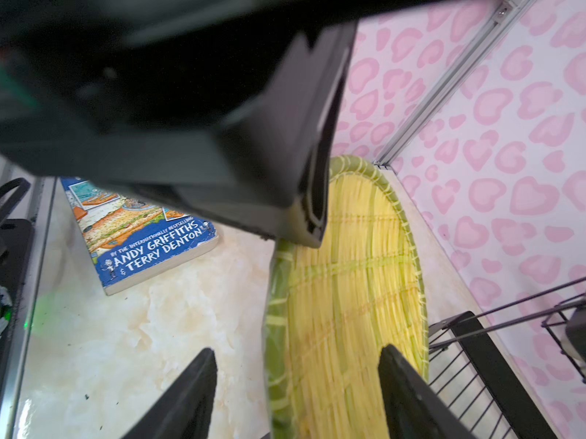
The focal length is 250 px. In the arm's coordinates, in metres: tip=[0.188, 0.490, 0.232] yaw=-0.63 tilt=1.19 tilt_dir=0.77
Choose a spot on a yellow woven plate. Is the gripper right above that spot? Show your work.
Yellow woven plate: pixel (357, 285)
Spot straight below the gripper: (208, 408)
Gap right in the picture ≈ 0.053 m
Gap up in the picture ≈ 0.049 m
Picture right, in the arm's axes = (cos(yaw), sin(yaw)) = (cos(-0.63), sin(-0.63)) = (0.808, -0.589)
Picture up, in the arm's axes = (-sin(yaw), cos(yaw)) = (0.589, 0.808)
Move = gap right × picture right + gap up × picture up = 0.053 × (0.808, -0.589) + 0.049 × (0.589, 0.808) = (0.072, 0.008) m
Goal = tip + move = (0.188, 0.490) + (0.072, 0.008) = (0.260, 0.498) m
Length of the move = √(0.072² + 0.008²) = 0.072 m
Lined up (within 0.02 m)? 0.072 ≥ 0.02, so no
